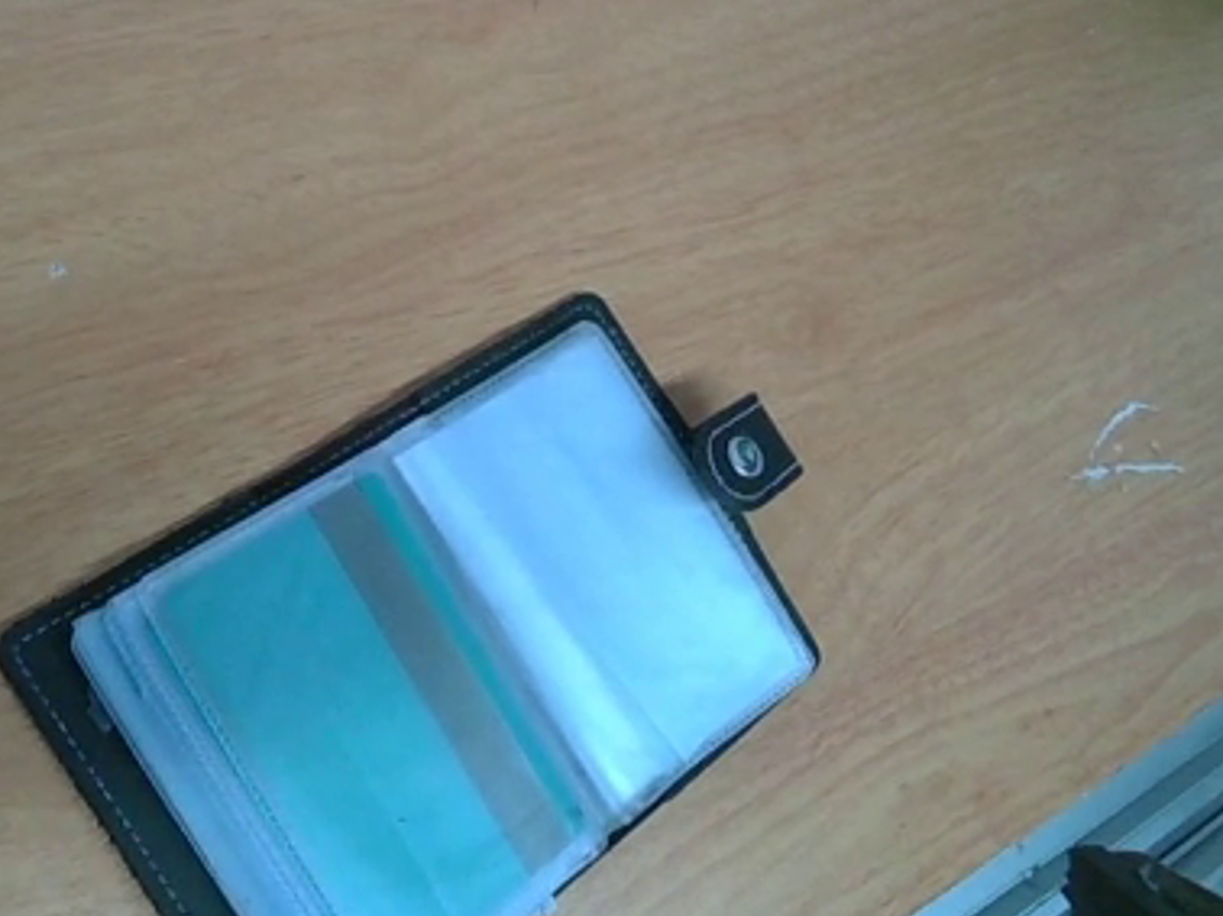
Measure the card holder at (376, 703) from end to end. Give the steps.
Real size: about 16.1 cm
Endpoints: (144, 878), (795, 467)
Size in the image = sqrt((795 - 144)^2 + (878 - 467)^2) = 770 px
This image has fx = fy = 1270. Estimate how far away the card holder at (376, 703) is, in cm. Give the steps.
Distance from the camera = focal length * real size / size in the image = 1270 * 16.1 / 770 = 26.6 cm
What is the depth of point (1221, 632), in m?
0.37
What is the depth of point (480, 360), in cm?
28.1
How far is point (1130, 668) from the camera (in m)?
0.35
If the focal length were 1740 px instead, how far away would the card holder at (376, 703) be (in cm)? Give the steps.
Distance from the camera = focal length * real size / size in the image = 1740 * 16.1 / 770 = 36.4 cm
